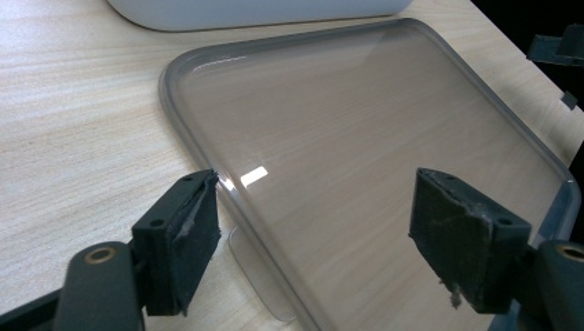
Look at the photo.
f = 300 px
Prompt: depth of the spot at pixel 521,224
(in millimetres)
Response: 66mm.

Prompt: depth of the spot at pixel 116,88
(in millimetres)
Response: 144mm.

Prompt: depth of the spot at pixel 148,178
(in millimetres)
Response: 129mm.

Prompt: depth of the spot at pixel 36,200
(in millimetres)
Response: 109mm.

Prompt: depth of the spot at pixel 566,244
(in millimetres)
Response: 64mm.

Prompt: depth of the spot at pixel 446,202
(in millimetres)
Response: 81mm.

